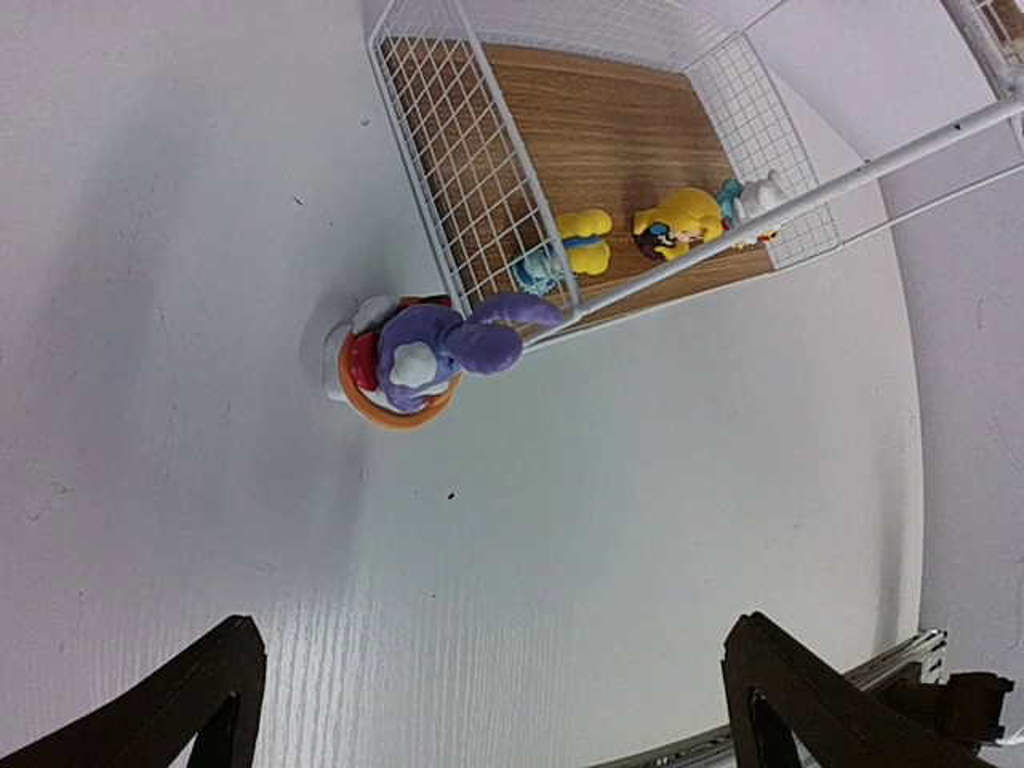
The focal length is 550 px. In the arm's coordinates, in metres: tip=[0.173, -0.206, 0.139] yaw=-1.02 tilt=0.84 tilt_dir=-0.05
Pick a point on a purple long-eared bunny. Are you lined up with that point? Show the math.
Purple long-eared bunny: pixel (428, 343)
Going straight down, the gripper lands at: (314, 563)
Error right in the image ≈ 0.015 m
Error up in the image ≈ 0.079 m
Image right, in the arm's axes = (cos(yaw), sin(yaw)) = (cos(-1.02), sin(-1.02)) = (0.523, -0.852)
Image up, in the arm's axes = (-sin(yaw), cos(yaw)) = (0.852, 0.523)
Move = error right * image right + error up * image up = 0.015 * (0.523, -0.852) + 0.079 * (0.852, 0.523) = (0.075, 0.029) m
Target = tip + move = (0.173, -0.206) + (0.075, 0.029) = (0.248, -0.177) m
Distance to move = sqrt(0.075^2 + 0.029^2) = 0.080 m
Lined up (within 0.02 m)? 0.080 >= 0.02, so no
